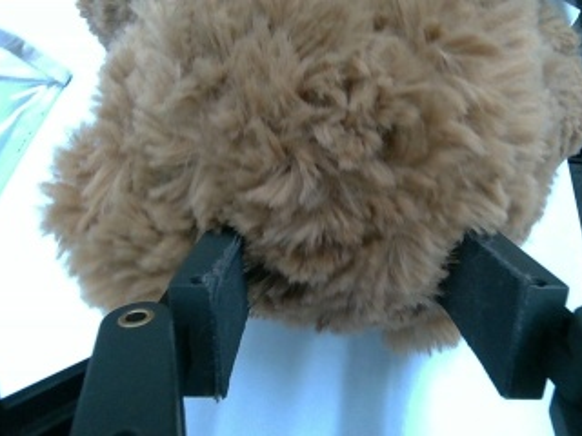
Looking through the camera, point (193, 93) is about 0.081 metres away.
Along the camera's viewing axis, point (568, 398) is 0.064 metres out.
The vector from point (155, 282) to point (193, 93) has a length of 0.044 metres.
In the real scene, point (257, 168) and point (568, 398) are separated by 0.069 metres, point to point.
